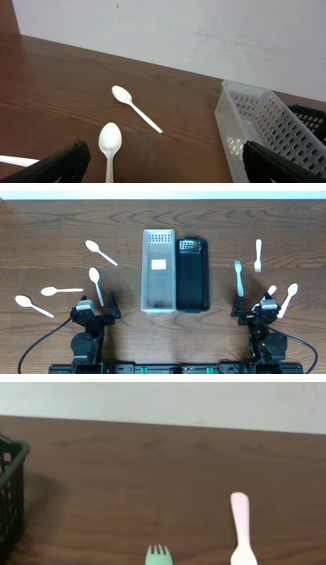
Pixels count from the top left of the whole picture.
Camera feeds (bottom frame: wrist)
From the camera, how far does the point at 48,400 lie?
581 millimetres

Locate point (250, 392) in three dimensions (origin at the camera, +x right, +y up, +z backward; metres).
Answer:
(0.148, 0.138, -0.589)

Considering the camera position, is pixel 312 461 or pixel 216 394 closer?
pixel 312 461

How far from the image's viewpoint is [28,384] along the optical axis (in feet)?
1.851

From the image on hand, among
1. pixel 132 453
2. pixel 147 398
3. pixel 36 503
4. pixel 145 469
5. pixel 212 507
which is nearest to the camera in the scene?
pixel 36 503

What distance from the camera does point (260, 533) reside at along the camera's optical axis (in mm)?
382

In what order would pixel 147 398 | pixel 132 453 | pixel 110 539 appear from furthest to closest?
pixel 147 398 → pixel 132 453 → pixel 110 539

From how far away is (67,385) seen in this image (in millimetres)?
566

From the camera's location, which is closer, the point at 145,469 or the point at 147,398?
the point at 145,469

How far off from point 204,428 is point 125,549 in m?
0.338

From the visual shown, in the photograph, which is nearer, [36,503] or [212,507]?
[36,503]

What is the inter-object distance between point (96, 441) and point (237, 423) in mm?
257

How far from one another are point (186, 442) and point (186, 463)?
0.069 metres

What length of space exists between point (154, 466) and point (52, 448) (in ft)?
0.534

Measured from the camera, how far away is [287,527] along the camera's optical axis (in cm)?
39.6

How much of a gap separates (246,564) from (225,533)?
1.90 inches

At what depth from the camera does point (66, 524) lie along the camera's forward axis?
14.30 inches

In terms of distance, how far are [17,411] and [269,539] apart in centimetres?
47.3

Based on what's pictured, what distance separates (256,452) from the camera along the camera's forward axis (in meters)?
0.551

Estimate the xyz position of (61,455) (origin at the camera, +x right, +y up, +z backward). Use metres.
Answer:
(-0.151, 0.027, -0.493)

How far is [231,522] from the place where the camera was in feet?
1.293

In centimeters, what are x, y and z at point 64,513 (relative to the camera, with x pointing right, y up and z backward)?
(-11.4, -4.6, -38.0)

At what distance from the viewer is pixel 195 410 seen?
601mm
